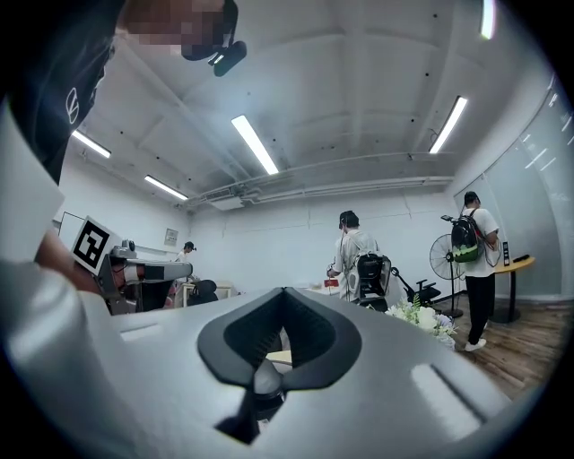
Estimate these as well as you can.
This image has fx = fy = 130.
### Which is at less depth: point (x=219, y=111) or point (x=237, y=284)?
point (x=219, y=111)

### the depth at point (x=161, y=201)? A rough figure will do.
about 367 cm

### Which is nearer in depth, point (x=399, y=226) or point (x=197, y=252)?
point (x=399, y=226)

